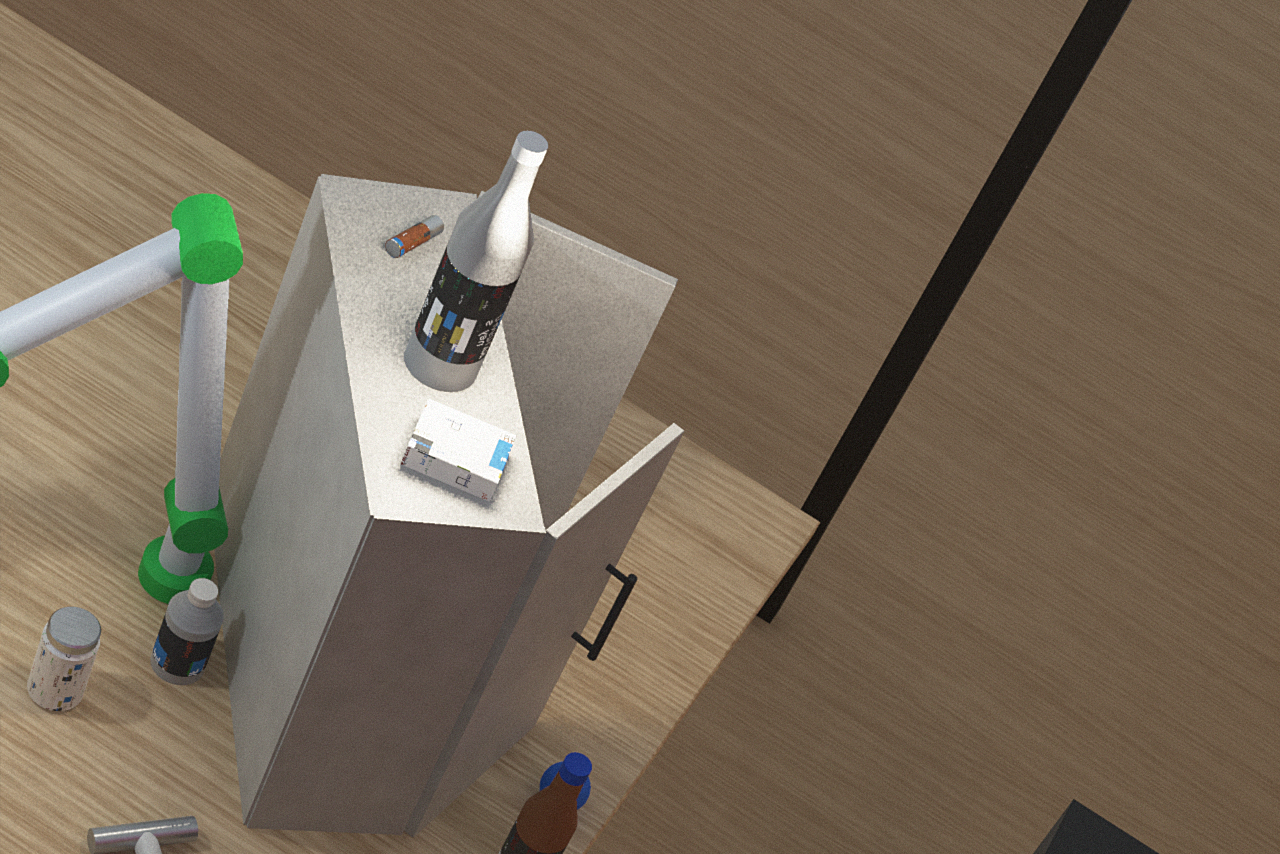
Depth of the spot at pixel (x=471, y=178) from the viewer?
17.4 ft.
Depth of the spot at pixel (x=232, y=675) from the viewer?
10.2 ft.
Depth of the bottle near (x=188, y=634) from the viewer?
10.0 ft.
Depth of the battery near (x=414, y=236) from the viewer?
9.6 ft.
